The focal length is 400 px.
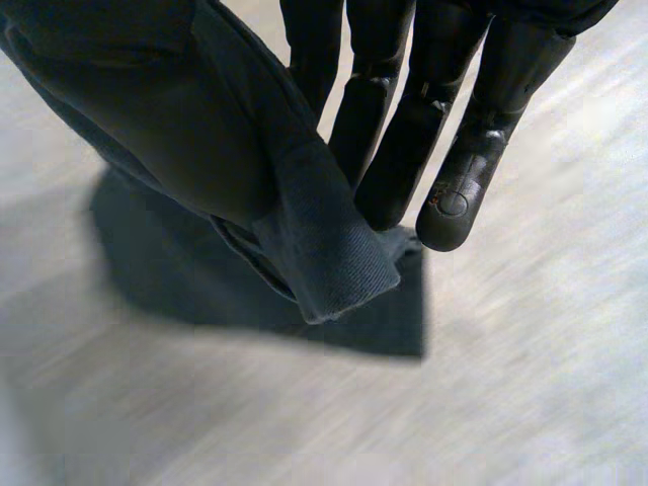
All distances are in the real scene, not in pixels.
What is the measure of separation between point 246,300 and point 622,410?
0.525m

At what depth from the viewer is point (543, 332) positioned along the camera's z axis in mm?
549

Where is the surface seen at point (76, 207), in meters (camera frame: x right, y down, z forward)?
(-0.372, -0.050, 0.604)

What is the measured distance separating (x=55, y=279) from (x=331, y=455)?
0.463 metres

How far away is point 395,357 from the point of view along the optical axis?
543 mm

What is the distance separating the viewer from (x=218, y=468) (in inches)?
20.18

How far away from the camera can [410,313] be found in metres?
0.558

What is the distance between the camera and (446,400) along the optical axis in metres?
0.529

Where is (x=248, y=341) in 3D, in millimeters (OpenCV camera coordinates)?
(-99, 141, 551)

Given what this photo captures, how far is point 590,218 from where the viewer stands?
58.9 centimetres

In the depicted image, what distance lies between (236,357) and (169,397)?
0.102 metres

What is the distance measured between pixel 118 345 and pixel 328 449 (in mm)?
319

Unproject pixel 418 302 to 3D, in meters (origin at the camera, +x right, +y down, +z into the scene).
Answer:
(0.138, 0.088, 0.562)

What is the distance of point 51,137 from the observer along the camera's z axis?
2.084 ft

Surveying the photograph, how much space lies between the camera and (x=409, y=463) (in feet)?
1.677

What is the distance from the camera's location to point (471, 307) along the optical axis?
0.559 meters

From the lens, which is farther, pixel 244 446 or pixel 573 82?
pixel 573 82

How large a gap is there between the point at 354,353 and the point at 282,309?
0.382ft

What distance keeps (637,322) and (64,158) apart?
88.5cm

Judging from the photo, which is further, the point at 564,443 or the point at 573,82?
the point at 573,82
